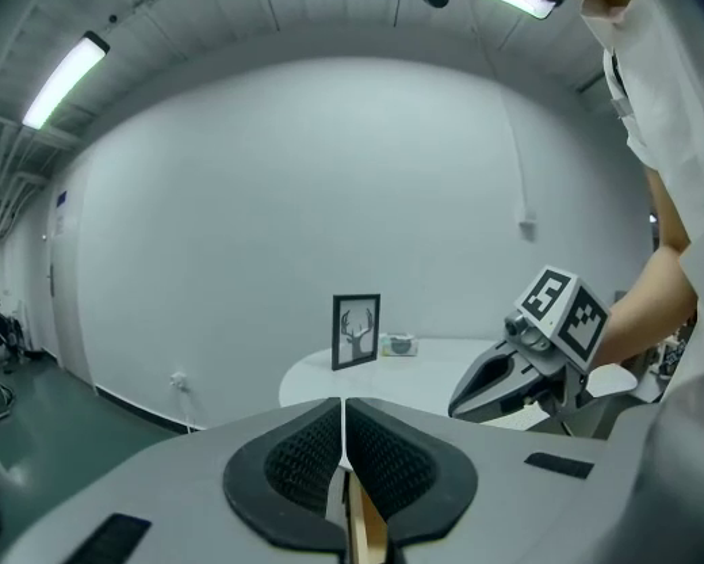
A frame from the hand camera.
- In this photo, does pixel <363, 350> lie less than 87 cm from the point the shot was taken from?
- yes
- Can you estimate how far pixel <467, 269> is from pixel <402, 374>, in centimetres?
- Straight line: 56.6 cm.
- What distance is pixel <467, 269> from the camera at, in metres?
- Roughly 0.824 m from the viewpoint.
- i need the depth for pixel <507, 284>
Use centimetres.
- It's roughly 82.2 cm from the lens.
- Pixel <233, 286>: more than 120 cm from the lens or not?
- no
